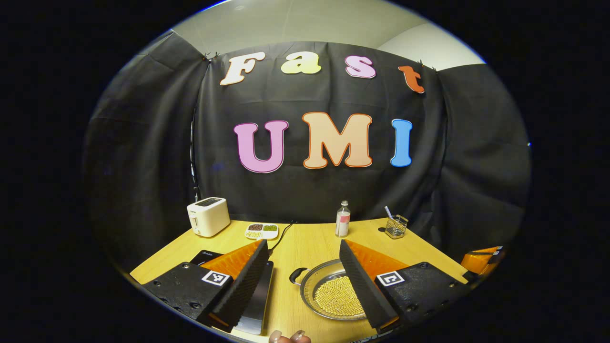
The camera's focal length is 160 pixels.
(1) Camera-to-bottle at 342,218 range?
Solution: approximately 0.612 meters
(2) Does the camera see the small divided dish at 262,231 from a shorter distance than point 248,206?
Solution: yes
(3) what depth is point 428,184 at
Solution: approximately 0.696 meters
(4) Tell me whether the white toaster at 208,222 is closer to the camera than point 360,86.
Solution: yes
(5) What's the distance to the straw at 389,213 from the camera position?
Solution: approximately 0.596 meters
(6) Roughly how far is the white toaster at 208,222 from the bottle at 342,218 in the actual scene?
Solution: approximately 0.589 meters
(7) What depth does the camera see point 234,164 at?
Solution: approximately 0.747 meters
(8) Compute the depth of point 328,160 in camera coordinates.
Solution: approximately 0.724 meters
